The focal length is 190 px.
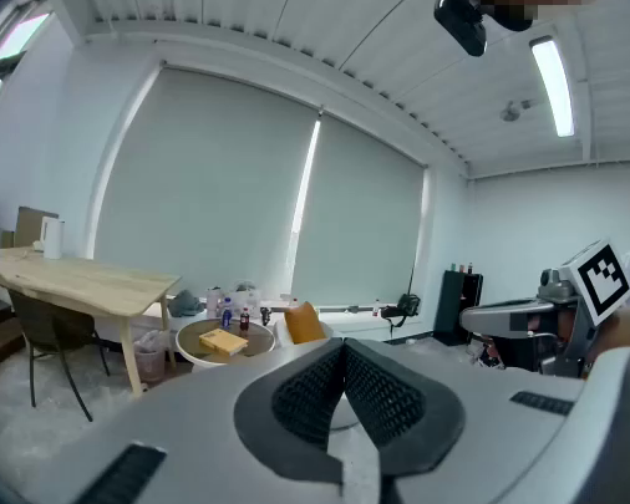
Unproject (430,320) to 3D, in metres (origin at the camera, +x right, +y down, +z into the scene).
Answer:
(1.620, 1.007, 2.295)

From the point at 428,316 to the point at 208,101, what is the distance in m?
3.62

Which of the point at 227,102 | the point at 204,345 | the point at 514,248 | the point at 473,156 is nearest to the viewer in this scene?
the point at 204,345

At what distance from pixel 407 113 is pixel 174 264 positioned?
9.628ft

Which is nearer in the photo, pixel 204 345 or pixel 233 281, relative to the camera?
pixel 204 345

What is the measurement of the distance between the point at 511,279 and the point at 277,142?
11.238ft

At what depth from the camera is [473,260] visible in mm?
2346

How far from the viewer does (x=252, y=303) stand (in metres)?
1.59

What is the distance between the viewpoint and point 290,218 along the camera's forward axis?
5.836 ft

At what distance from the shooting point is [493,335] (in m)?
0.14

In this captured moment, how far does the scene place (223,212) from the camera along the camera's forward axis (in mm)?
1552

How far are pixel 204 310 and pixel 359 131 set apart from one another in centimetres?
244.0

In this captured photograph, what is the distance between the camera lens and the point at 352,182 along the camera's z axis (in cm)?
193.5

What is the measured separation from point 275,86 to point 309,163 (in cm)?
87.9

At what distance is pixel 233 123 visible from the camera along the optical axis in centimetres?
148.3

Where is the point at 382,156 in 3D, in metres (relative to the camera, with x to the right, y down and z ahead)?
(0.816, -1.194, 2.049)

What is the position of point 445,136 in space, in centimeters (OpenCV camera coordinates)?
(175.6, -161.8, 194.5)

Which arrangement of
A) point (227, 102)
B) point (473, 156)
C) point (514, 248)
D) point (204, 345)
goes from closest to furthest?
point (204, 345) → point (227, 102) → point (514, 248) → point (473, 156)

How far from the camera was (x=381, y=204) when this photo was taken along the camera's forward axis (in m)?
2.10

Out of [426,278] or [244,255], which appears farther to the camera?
[426,278]

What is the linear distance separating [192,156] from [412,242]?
2.69 metres

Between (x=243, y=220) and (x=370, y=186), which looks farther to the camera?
(x=370, y=186)

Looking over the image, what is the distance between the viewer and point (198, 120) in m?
1.37
